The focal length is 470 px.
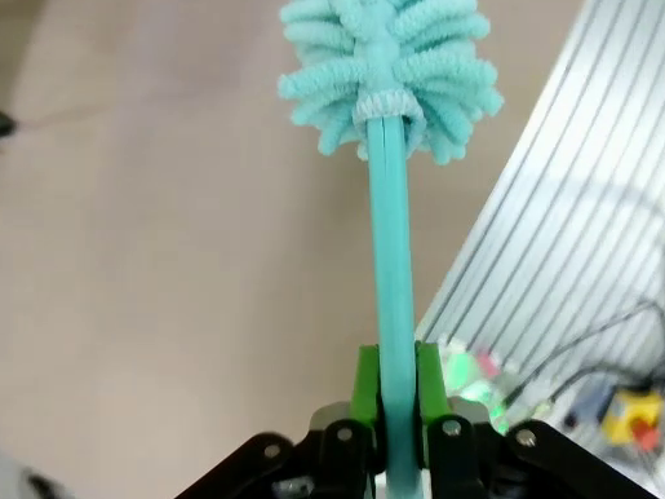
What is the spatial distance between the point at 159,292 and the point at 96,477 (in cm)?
27.4

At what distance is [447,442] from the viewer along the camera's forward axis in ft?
0.311

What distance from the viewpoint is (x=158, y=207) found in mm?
361

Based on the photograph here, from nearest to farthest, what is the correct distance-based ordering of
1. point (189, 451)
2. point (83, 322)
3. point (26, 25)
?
1. point (26, 25)
2. point (83, 322)
3. point (189, 451)

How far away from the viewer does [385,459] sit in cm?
11.7

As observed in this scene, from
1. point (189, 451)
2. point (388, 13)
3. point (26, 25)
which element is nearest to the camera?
point (388, 13)

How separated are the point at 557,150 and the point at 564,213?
3.12 inches

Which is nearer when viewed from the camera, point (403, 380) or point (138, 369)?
point (403, 380)

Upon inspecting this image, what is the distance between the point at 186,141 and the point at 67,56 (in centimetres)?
13.0

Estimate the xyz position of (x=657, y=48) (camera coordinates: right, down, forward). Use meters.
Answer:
(0.405, -0.253, 0.450)

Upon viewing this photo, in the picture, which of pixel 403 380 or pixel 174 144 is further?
pixel 174 144

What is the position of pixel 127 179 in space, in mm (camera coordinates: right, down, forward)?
(-167, -56, 353)

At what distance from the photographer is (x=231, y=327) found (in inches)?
15.59

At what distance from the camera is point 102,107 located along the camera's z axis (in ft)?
1.093

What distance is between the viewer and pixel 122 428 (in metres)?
0.432

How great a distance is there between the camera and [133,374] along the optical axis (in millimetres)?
410

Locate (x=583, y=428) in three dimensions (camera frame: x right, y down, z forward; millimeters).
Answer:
(385, 284, 623)

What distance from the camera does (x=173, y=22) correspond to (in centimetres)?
31.4

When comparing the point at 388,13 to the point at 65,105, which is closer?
the point at 388,13

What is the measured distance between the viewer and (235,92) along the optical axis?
33.4 centimetres

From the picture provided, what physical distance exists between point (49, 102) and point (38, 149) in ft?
0.135

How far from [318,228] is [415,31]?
26.8 centimetres

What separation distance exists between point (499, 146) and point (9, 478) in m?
2.361
